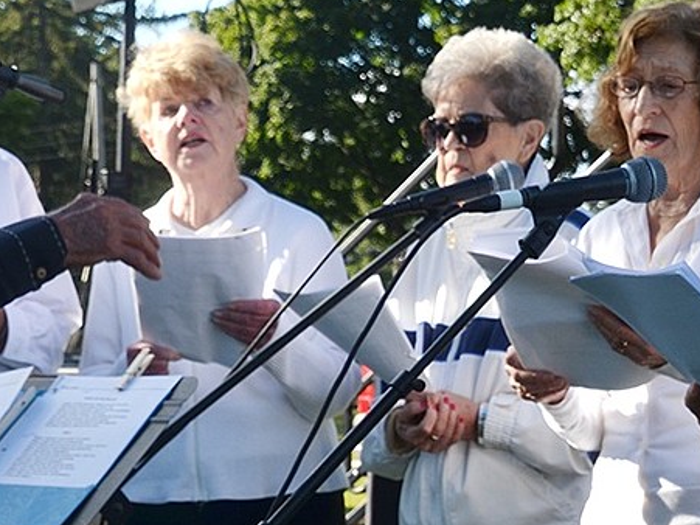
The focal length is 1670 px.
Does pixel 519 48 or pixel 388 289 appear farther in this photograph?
pixel 519 48

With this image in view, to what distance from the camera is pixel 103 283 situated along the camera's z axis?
450 cm

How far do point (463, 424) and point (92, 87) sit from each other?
2321 mm

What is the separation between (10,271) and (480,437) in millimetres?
1642

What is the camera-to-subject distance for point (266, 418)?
426 cm

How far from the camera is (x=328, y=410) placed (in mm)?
3289

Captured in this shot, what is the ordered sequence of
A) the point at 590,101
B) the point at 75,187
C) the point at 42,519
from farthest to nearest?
the point at 75,187
the point at 590,101
the point at 42,519

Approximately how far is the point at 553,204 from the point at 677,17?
146 centimetres

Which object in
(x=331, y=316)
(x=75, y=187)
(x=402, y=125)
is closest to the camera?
(x=331, y=316)

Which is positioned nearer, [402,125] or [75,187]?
[402,125]

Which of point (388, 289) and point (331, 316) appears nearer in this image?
point (388, 289)

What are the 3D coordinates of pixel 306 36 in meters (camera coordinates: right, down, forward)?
(-0.78, -4.05, 30.06)

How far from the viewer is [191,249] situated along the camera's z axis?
3876mm

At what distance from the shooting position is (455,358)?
13.8ft

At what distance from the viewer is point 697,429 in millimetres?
3578

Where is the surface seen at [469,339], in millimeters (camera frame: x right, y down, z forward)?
(300, 193, 4201)

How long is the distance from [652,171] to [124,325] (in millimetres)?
2195

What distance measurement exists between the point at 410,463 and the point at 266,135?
26167mm

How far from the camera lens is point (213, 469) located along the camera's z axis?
420cm

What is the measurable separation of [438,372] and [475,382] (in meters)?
0.11

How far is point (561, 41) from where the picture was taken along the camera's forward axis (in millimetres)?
19190

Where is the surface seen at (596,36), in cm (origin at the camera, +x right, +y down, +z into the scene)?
(276, -252, 1870)

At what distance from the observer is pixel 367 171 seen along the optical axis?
2953cm
